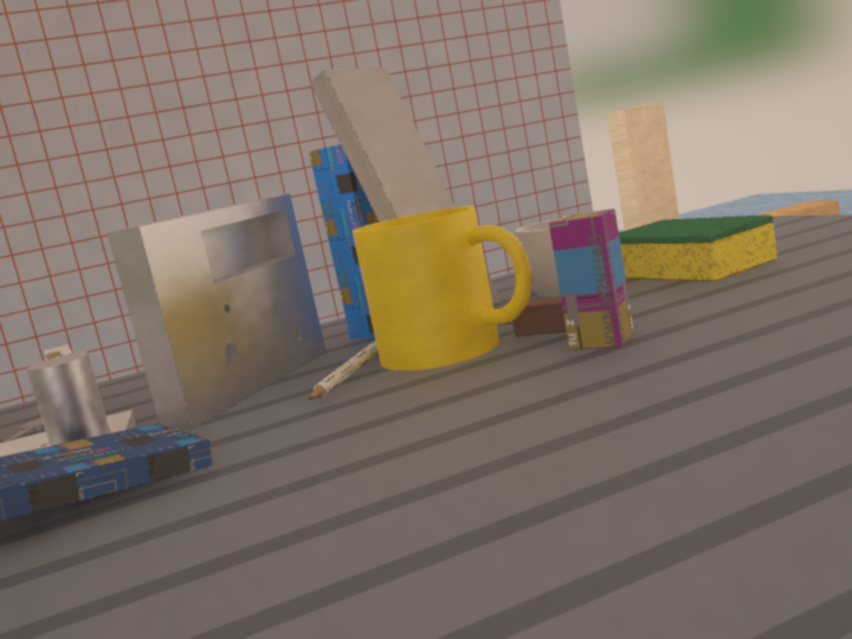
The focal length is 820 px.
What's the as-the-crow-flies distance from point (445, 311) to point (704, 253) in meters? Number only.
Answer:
0.212
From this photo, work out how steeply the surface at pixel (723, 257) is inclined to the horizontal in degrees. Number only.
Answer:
90
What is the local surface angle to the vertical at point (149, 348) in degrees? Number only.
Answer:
0
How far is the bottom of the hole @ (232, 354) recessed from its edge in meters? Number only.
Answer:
0.006
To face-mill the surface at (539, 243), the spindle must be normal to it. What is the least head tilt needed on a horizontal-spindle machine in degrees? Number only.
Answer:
1
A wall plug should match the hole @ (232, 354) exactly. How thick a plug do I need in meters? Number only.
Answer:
0.014
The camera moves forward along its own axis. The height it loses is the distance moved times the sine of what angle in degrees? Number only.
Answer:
11
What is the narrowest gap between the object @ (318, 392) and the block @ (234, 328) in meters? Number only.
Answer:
0.047
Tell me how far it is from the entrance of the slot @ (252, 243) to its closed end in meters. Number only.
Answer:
0.018
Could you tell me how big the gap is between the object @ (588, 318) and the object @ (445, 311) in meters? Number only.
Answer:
0.021
